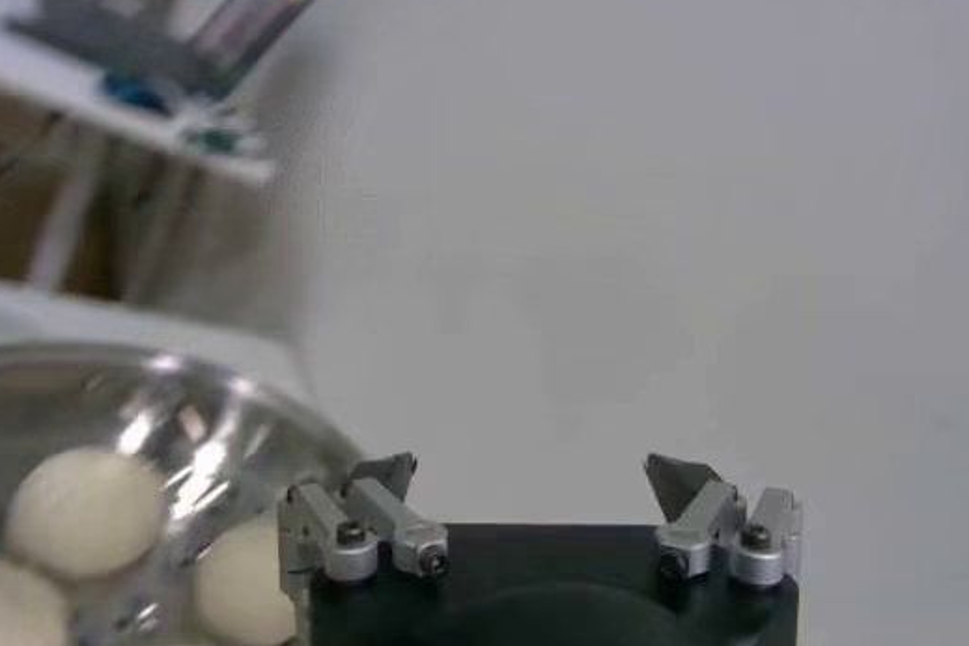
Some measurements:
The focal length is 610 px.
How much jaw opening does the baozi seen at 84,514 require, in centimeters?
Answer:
8.0 centimeters
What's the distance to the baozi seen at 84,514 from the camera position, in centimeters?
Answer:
33.1 centimeters
